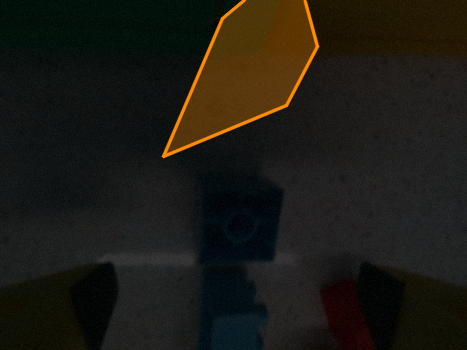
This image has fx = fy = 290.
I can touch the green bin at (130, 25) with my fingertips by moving 1.1 in left, 2.9 in up and 0.7 in forward.
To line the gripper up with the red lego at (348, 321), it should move 2.1 in right and 2.1 in down.
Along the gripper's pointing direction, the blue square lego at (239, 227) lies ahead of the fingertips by 0.9 in.
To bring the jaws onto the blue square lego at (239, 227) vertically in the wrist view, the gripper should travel 0.1 in up.
